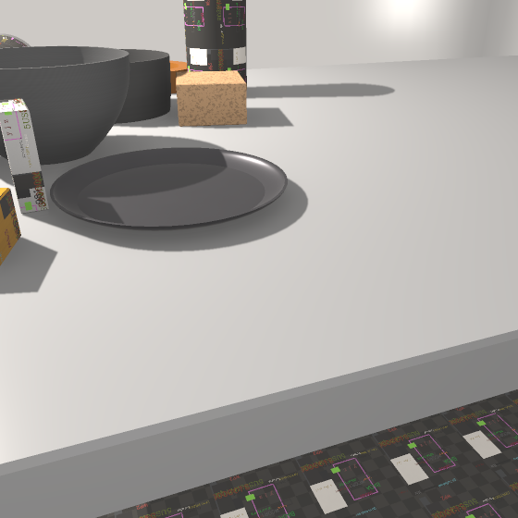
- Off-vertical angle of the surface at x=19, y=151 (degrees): 0 degrees
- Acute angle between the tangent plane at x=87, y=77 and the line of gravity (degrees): 4 degrees
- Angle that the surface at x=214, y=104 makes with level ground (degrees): 90 degrees
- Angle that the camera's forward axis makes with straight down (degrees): 62 degrees
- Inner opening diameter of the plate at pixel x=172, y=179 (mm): 130 millimetres
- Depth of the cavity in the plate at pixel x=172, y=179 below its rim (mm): 7 millimetres
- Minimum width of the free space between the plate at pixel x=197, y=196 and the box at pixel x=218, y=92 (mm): 101 millimetres
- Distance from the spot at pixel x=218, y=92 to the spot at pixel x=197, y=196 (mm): 182 millimetres
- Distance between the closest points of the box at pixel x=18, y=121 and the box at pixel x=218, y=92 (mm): 170 millimetres
